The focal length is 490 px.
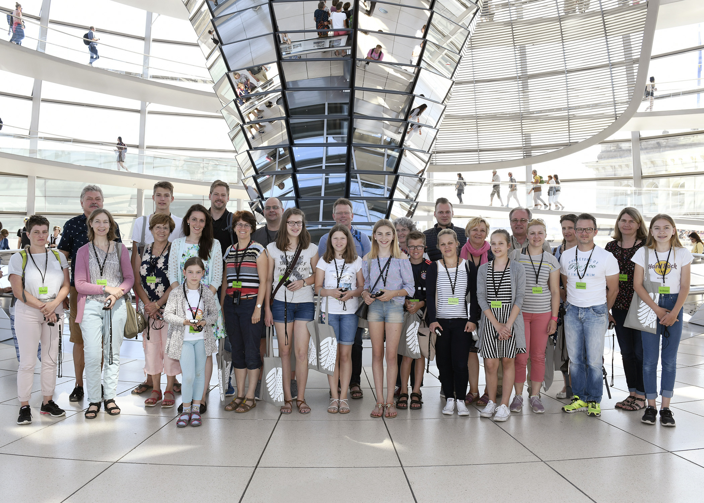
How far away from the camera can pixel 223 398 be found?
4703 mm

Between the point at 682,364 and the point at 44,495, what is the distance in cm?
746

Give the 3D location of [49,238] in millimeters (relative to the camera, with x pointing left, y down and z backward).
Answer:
(13493, -591, -22062)

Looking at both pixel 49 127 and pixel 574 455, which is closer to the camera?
pixel 574 455

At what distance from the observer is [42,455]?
3.62 m

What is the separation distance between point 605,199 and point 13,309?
66.1 ft

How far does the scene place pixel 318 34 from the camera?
764 cm

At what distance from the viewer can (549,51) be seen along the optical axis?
60.6 feet

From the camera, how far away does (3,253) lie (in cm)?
1040

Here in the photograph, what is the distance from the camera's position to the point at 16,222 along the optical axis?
24.1 metres

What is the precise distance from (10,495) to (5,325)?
262 inches

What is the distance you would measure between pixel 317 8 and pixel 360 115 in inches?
67.1

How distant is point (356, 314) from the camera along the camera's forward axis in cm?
478

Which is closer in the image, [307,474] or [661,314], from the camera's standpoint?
[307,474]

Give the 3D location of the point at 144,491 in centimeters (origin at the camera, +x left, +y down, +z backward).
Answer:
(130, 150, -309)

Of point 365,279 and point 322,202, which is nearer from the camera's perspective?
point 365,279

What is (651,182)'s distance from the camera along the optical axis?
82.4 feet

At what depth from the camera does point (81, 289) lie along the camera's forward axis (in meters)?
4.45

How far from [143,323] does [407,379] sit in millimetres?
2688

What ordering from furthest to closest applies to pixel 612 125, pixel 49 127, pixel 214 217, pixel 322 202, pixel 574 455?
pixel 49 127 > pixel 612 125 > pixel 322 202 > pixel 214 217 > pixel 574 455

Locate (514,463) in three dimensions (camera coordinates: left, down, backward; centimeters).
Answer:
(-117, 152, -354)

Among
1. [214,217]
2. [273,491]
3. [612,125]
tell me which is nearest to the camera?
[273,491]

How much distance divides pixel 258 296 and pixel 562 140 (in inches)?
719
